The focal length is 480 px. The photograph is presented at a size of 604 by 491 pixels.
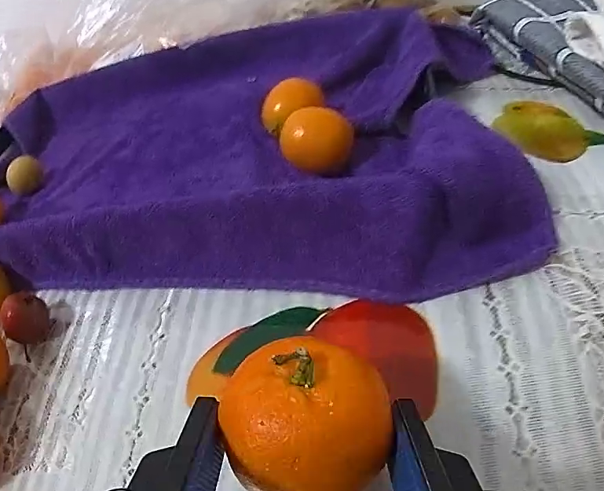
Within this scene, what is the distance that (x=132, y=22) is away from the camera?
1.186 ft

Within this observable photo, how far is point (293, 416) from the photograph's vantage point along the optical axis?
0.096 meters

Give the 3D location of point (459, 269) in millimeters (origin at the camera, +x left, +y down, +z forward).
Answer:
(-54, 8, 161)

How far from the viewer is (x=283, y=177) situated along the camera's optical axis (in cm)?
22.3

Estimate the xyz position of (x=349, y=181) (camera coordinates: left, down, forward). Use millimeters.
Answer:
(-16, -21, 159)

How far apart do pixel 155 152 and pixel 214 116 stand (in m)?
0.045

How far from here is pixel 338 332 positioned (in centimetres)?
16.1

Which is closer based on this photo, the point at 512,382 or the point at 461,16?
the point at 512,382

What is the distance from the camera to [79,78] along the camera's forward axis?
36.4 cm

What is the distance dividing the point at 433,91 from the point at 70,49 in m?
0.325

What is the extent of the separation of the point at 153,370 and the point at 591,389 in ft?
0.487

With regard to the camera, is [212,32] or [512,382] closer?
[512,382]

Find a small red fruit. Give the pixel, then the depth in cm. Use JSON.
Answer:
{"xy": [24, 316], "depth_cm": 18.2}

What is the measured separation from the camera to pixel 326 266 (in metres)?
0.170

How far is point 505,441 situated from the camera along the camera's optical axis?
0.119 m

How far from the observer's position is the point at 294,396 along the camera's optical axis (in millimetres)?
99

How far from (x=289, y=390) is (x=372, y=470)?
26 millimetres
